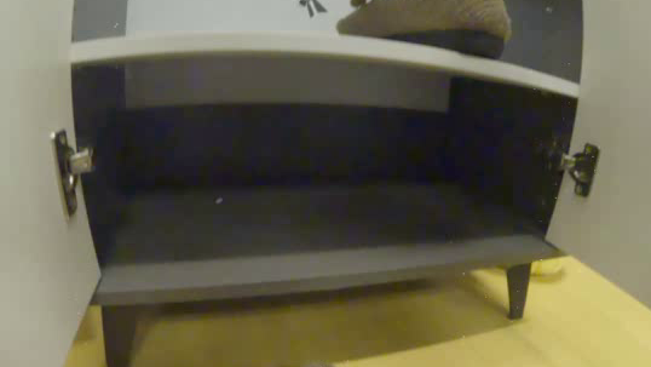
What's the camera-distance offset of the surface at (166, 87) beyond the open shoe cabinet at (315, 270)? 20.8 centimetres
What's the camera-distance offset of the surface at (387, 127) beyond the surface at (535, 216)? 16.7 centimetres
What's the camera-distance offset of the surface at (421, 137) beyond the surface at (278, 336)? 26.0 centimetres
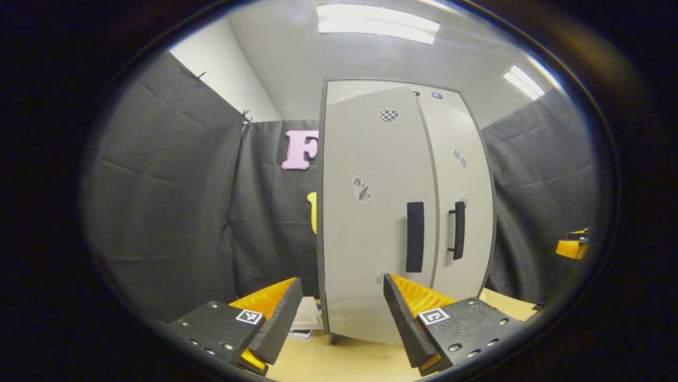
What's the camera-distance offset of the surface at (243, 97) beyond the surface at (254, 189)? 61.3 centimetres
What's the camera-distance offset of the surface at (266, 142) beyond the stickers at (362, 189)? 75.8 centimetres
